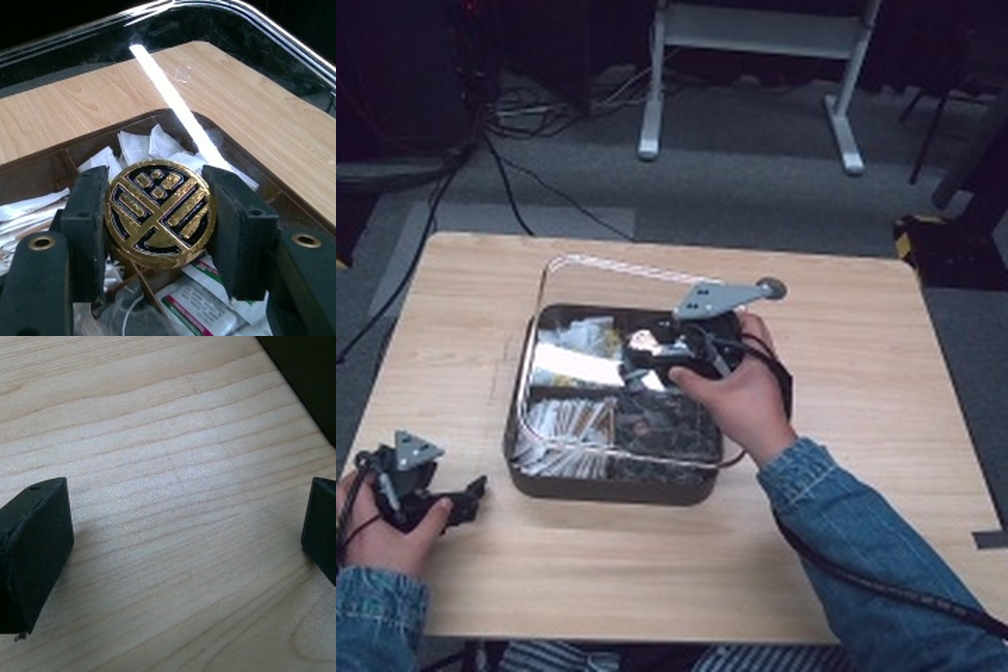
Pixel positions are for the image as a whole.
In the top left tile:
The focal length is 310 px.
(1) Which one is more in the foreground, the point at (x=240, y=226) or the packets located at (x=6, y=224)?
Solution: That would be the point at (x=240, y=226).
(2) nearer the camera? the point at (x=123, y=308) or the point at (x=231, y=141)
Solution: The point at (x=123, y=308) is closer to the camera.
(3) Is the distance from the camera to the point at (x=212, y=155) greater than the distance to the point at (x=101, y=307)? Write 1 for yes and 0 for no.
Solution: 1
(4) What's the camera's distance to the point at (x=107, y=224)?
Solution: Close to 8.6 cm.
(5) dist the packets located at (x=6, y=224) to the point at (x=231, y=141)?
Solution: It's about 19.6 cm.
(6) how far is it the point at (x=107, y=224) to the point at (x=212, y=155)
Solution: approx 19.6 cm
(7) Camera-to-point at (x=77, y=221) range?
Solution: 6.9 cm or so.
